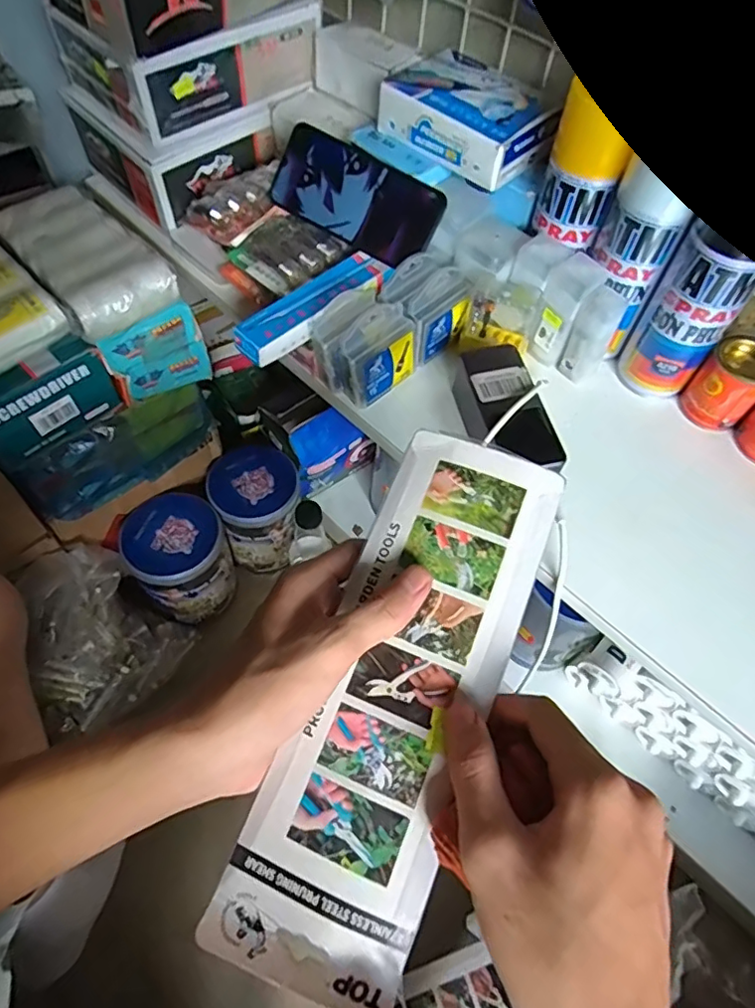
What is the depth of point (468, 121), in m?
0.501
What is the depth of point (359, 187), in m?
0.521
